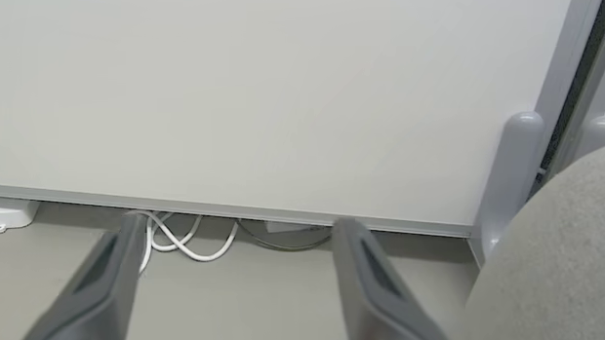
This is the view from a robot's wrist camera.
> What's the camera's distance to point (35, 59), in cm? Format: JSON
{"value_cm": 56.4}
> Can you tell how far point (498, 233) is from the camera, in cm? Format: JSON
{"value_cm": 63.5}
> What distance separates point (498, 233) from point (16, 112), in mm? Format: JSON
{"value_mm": 647}
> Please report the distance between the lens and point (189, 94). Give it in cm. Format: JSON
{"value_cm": 57.8}
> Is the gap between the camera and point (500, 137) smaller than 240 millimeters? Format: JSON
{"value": false}
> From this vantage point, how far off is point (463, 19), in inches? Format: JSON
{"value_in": 20.5}
